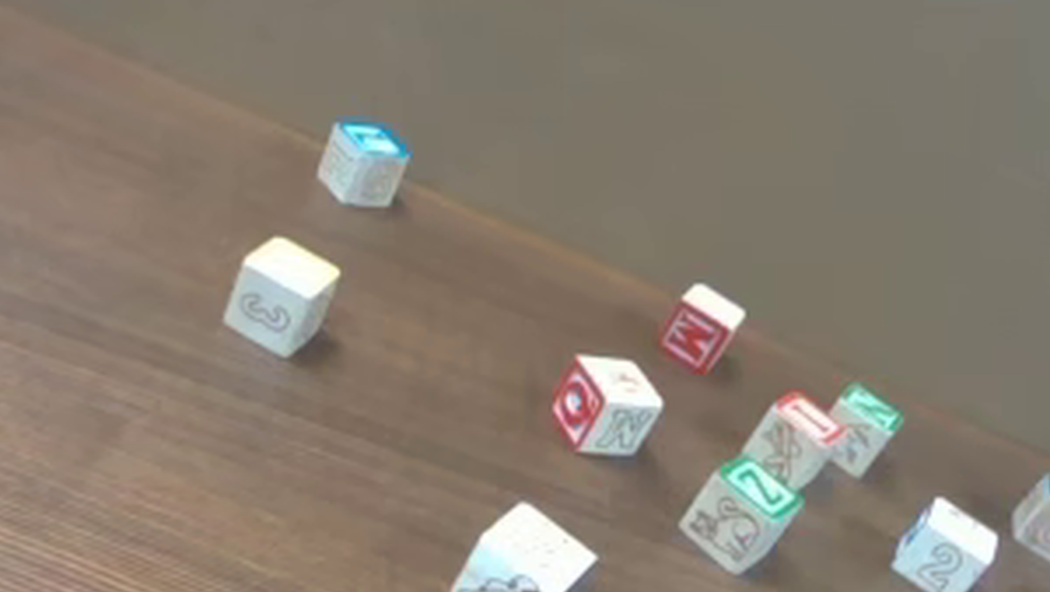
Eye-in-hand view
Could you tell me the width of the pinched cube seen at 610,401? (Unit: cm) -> 4.3 cm
